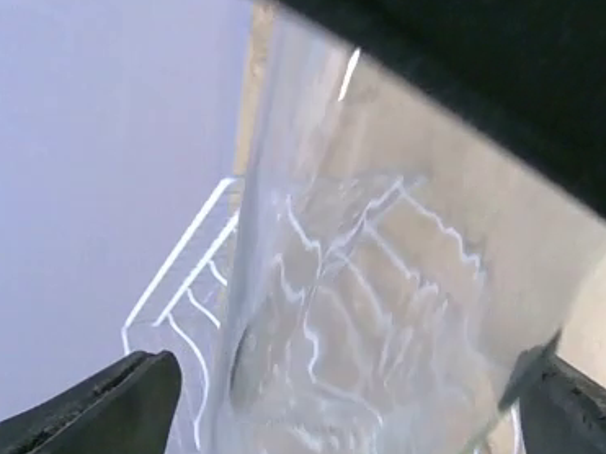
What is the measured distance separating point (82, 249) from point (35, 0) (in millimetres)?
216

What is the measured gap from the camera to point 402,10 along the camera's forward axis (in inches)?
2.09

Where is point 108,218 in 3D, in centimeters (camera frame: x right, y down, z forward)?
(-17.7, -0.8, 67.4)

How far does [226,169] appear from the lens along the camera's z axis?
714mm

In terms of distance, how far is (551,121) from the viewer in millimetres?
60

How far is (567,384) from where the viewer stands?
0.370 feet

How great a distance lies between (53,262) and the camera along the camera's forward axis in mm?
661

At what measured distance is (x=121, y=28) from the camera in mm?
631

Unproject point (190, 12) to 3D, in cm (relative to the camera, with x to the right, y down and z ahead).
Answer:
(-9.9, -19.3, 65.4)

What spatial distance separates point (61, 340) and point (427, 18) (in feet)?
2.254

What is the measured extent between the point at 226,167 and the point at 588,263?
1.460ft

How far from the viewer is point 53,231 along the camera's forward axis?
0.653 metres

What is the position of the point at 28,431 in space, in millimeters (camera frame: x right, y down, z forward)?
(-37, 28, 100)

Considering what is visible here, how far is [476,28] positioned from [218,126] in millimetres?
654

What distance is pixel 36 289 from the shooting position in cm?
66.2

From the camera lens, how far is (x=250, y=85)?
2.217 feet

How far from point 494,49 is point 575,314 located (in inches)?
12.80
